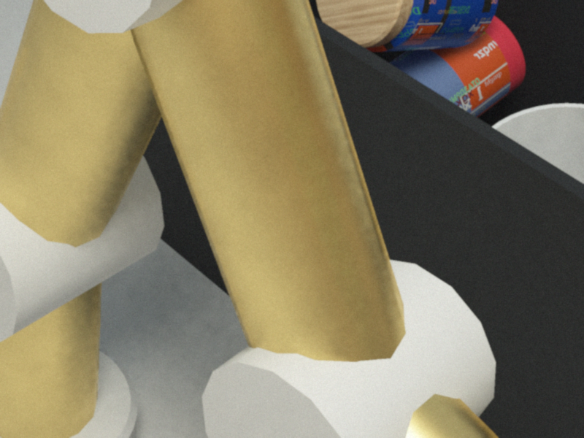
Is the spot at <551, 312> or the spot at <150, 435> the nearer one?
The spot at <551, 312>.
Less than 1200 mm from the camera: is that where the spot at <490, 182> is?
Yes
closest to cam between the spot at <389, 56> and the spot at <206, 277>?
The closer one is the spot at <206, 277>.
Camera distance of the spot at <487, 35>? [millimetres]
About 765 mm from the camera.
